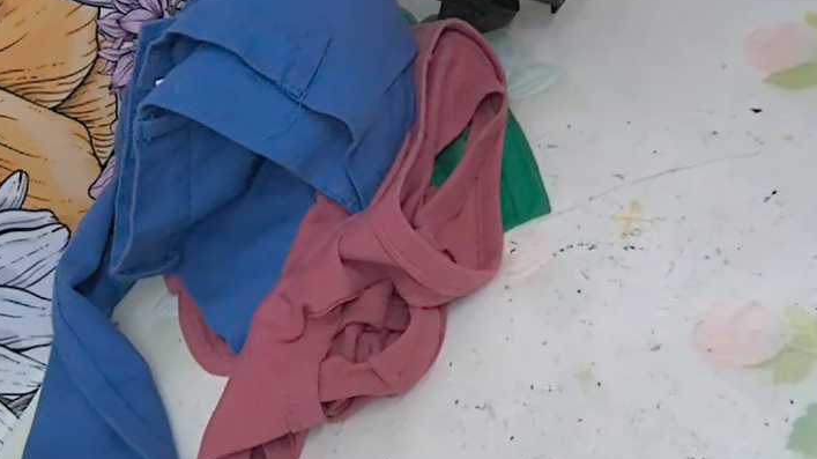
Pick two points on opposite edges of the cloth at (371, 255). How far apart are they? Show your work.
Actual size ≈ 26.4 cm
Opposite edges: (205, 432), (507, 111)
Size in pixels = √((507 - 205)² + (432 - 111)²) = 441 px
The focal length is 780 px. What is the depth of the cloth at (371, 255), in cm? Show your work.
Depth = focal length · actual size / size in pixels = 780 · 26.4 / 441 = 46.7 cm
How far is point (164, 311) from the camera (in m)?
0.598
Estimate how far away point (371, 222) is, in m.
0.442
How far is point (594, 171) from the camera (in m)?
0.486
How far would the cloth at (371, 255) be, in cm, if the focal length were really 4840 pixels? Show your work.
Depth = focal length · actual size / size in pixels = 4840 · 26.4 / 441 = 289.7 cm
